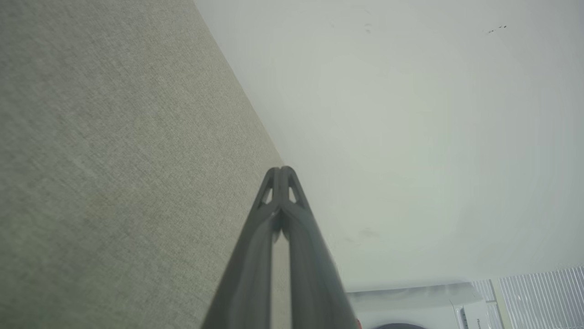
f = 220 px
d(the white appliance at 424,306, the surface at 360,172):
84 centimetres.
line length the surface at 196,91 to the surface at 258,50:
32 centimetres.
further back: the surface at 168,301 or the surface at 196,91:
The surface at 196,91.
range to the white appliance at 424,306:
103 centimetres.
dist the surface at 357,204 to the surface at 99,257:
76 centimetres.
the surface at 99,257 vs the surface at 360,172 farther:
The surface at 360,172.
distance from camera to the surface at 258,50:
52 centimetres.
the surface at 423,179 z distance from camera:
72 centimetres.
